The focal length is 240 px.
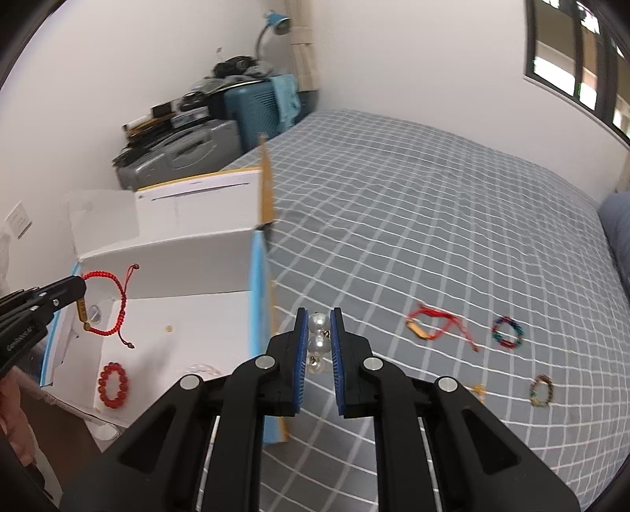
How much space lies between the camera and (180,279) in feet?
1.064

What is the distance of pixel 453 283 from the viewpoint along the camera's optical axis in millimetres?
379

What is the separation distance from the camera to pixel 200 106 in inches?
27.88

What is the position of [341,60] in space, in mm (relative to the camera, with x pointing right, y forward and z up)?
(97, 874, 934)

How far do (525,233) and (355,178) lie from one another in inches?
20.53

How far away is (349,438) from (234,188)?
19.41 inches

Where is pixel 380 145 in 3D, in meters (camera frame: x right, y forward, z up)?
(0.222, 0.817, 0.413)

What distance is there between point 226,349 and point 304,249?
0.738 feet

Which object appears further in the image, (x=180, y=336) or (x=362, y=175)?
(x=362, y=175)

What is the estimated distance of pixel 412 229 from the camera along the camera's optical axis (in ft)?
1.619

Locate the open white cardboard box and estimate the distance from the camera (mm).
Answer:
(165, 284), 327 mm

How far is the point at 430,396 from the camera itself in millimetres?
61

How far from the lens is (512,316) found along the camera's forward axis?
12.55 inches

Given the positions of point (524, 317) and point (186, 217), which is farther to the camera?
point (186, 217)

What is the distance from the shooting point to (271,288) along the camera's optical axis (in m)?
0.334

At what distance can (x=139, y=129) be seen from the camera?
56.7cm

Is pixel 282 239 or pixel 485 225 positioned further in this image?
pixel 485 225

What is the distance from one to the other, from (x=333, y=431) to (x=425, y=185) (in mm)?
647
